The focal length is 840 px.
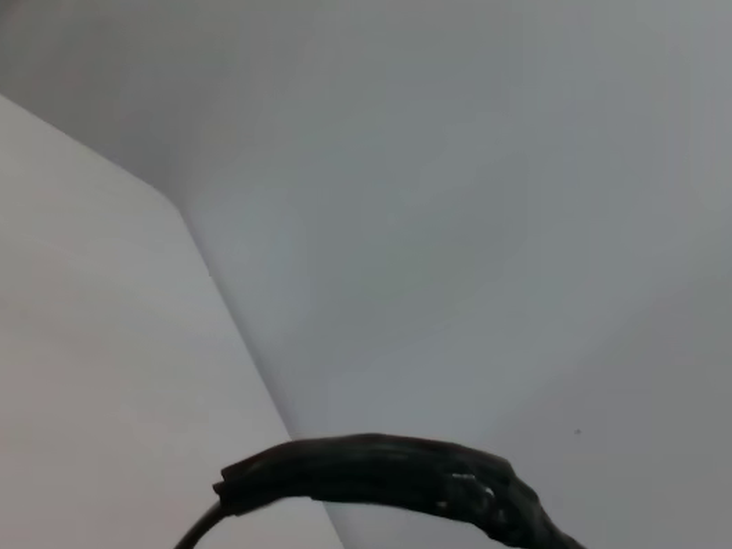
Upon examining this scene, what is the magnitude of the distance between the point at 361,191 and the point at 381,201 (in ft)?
0.083

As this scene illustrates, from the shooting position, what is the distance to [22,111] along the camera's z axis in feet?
2.338

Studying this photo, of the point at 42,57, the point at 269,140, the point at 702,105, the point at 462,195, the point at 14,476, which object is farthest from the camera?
the point at 42,57

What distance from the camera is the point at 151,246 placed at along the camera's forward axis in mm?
685

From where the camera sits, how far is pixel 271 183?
73.5 cm

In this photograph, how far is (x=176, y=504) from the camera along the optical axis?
0.437 meters

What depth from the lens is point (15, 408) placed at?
40.4 centimetres

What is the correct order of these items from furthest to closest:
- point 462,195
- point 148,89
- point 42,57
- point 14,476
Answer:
point 42,57 → point 148,89 → point 462,195 → point 14,476

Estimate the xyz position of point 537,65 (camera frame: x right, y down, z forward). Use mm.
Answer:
(122, -149, 590)

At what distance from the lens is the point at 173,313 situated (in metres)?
0.616

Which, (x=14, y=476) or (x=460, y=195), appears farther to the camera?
(x=460, y=195)

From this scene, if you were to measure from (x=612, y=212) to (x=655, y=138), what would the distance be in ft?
0.171

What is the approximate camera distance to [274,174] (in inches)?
28.98

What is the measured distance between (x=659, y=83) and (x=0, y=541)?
0.437 metres

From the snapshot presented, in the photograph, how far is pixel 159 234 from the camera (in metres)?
0.719

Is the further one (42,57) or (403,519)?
(42,57)

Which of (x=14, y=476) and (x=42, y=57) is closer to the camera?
(x=14, y=476)

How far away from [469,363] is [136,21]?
2.237ft

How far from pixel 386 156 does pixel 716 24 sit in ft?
0.833

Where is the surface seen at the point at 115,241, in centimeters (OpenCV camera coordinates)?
(-18.8, -2.5, 64.1)

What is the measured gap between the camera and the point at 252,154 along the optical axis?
76.8cm

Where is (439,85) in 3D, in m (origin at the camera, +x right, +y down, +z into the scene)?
(0.057, -0.147, 0.646)

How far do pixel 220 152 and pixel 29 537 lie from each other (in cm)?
50.5
